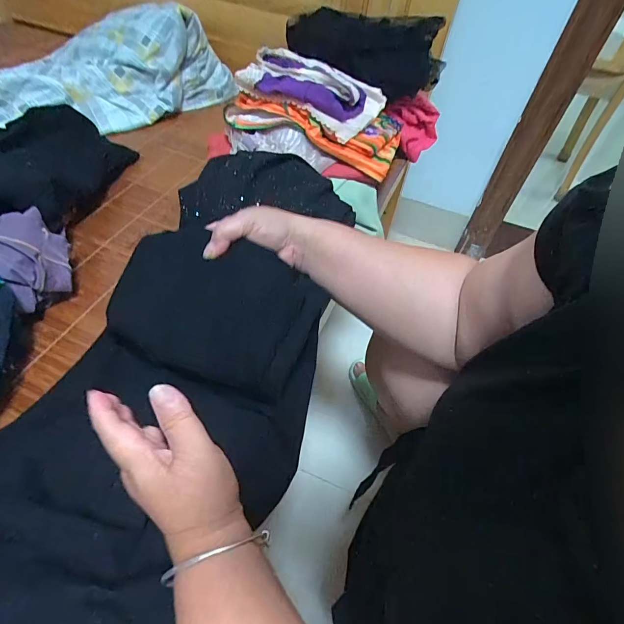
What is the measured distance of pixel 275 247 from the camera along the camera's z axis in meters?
0.38

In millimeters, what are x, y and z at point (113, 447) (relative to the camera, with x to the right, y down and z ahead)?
(-136, 93, 261)

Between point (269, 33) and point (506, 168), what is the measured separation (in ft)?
2.26

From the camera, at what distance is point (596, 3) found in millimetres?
743

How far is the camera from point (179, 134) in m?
0.73

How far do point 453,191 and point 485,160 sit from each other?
14.9 centimetres

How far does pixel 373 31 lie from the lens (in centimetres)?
65.6

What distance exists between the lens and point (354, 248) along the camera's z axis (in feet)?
1.29

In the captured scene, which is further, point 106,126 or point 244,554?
point 106,126

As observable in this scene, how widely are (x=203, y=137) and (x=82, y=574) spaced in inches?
27.91

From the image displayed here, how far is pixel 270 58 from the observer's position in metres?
0.58

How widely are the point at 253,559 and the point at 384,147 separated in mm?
564

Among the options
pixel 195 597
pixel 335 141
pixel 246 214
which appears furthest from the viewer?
pixel 335 141

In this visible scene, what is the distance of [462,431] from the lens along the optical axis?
287 millimetres

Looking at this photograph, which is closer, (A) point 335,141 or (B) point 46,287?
(B) point 46,287

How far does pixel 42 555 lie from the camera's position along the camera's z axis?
10.60 inches

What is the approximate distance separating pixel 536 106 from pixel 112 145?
956mm

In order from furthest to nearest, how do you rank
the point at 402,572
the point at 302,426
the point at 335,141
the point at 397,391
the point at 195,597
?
the point at 335,141, the point at 397,391, the point at 302,426, the point at 402,572, the point at 195,597

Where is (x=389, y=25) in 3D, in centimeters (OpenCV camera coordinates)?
(13.1, -48.6, 64.7)

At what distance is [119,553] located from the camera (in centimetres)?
28.4

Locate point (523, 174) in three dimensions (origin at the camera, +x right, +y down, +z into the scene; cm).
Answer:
(59.5, -38.8, 107.6)

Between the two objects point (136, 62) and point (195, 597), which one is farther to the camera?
point (136, 62)

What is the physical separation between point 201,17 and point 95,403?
3.103ft
